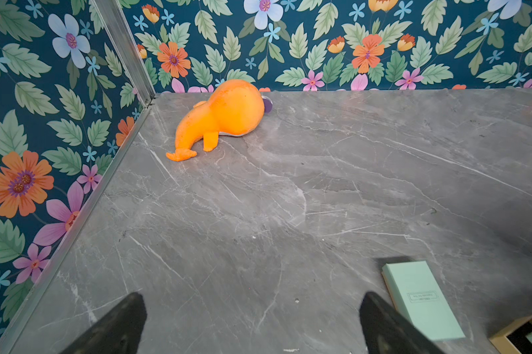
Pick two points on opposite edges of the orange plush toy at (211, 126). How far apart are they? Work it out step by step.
True size ≈ 21.9 cm
Edge pixels: (171, 159), (258, 90)
Apparent size = √((258 - 171)² + (159 - 90)²) = 111 px
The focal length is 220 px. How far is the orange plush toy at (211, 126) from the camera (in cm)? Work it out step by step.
Distance from the camera = focal length × true size / apparent size = 220 × 21.9 / 111 = 43.4 cm
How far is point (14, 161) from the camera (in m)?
0.350
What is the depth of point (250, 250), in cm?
34.1
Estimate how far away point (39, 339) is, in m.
0.287
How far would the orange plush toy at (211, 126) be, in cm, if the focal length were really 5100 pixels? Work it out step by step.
Distance from the camera = focal length × true size / apparent size = 5100 × 21.9 / 111 = 1006.2 cm
